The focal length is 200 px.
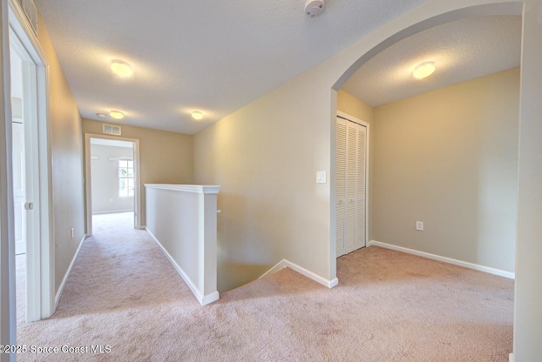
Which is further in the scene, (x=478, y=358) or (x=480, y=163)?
(x=480, y=163)

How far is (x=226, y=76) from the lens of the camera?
240cm

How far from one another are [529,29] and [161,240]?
4.12 metres

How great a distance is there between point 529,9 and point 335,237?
191cm

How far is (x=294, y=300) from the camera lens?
179 centimetres

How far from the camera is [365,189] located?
3194 mm

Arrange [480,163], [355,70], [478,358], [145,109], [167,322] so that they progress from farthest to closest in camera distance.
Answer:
[145,109] > [480,163] > [355,70] > [167,322] > [478,358]

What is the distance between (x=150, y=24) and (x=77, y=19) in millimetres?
519

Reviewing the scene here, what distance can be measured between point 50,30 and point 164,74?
35.3 inches

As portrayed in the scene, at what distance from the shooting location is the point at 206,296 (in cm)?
176

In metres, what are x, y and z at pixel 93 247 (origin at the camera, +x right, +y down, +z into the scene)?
(-2.87, 1.08, 3.34)

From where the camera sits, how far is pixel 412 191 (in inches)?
114

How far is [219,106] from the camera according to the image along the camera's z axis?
3392 millimetres

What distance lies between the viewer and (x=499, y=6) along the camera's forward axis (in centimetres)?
113

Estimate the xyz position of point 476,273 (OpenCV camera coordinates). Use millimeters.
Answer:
(2320, 1046, 2267)

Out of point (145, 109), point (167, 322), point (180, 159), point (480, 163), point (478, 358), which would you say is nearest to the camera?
point (478, 358)

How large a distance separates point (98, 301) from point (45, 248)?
0.64 metres

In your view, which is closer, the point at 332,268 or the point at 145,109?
the point at 332,268

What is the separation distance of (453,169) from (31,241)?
424 cm

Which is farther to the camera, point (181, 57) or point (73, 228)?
point (73, 228)

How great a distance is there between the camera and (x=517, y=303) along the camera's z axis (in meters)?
1.02

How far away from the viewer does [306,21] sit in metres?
1.54

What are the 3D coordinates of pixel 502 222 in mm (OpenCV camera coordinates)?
(2580, 459, 2227)
